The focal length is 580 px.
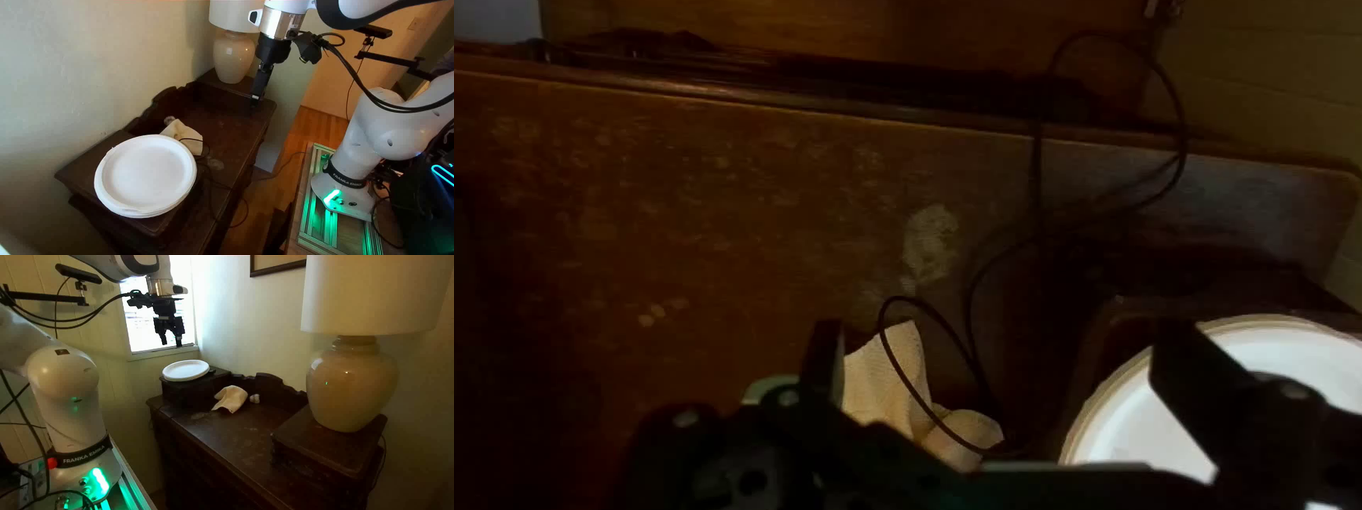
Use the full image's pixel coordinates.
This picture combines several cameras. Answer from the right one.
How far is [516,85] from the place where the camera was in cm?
47.2

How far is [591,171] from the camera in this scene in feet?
1.642

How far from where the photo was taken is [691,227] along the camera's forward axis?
1.712 ft

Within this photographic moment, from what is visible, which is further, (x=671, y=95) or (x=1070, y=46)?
(x=1070, y=46)

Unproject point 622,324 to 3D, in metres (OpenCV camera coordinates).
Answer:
(-0.282, 0.069, 0.560)

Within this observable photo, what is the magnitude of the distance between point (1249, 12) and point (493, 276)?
1081 millimetres

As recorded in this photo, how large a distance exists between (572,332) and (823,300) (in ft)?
0.837

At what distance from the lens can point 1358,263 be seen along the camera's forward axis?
2.076 feet

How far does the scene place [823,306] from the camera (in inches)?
21.83

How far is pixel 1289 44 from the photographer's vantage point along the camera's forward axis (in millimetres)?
815

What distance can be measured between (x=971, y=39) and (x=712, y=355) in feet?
3.349

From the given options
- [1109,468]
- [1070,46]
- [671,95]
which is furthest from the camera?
[1070,46]

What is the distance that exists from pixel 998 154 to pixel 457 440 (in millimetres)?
552

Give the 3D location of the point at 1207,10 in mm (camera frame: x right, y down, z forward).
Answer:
(533, -436, 1053)

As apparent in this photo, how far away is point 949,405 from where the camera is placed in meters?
0.604

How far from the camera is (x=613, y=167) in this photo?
500mm

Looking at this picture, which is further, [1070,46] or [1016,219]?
[1070,46]
